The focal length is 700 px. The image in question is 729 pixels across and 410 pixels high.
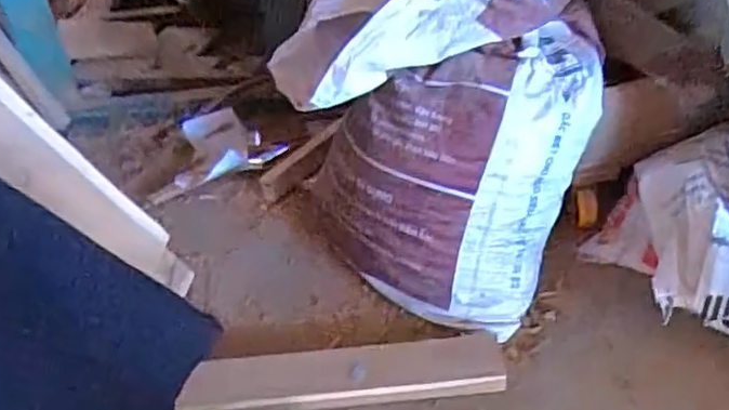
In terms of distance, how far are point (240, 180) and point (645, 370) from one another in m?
0.67

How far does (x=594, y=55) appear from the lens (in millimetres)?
856

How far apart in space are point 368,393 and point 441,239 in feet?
0.65

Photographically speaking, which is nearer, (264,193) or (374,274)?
(374,274)

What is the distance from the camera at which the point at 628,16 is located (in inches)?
35.83

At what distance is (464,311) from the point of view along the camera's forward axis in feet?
2.85

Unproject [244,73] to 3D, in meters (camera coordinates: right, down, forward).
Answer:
(-0.226, -0.254, 1.384)

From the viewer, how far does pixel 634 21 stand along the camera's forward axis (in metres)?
0.90

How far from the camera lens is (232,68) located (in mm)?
1413

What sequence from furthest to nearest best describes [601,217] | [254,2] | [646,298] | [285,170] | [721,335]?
[254,2]
[285,170]
[601,217]
[646,298]
[721,335]

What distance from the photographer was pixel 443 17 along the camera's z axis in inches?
32.39

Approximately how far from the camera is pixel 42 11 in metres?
1.40

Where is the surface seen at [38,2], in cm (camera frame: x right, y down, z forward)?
(-60.9, -38.2, 139.4)

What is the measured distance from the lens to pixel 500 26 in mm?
814

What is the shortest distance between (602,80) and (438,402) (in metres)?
0.44

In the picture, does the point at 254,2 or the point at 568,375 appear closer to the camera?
the point at 568,375

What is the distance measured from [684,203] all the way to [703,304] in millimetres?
129

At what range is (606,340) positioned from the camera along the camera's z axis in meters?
0.82

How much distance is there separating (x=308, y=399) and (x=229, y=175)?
0.47m

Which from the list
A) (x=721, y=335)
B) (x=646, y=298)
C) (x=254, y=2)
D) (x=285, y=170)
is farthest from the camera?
(x=254, y=2)

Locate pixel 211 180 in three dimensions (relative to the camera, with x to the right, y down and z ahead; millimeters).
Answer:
(-245, -41, 1176)

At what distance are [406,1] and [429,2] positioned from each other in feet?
0.09

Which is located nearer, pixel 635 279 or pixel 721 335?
pixel 721 335
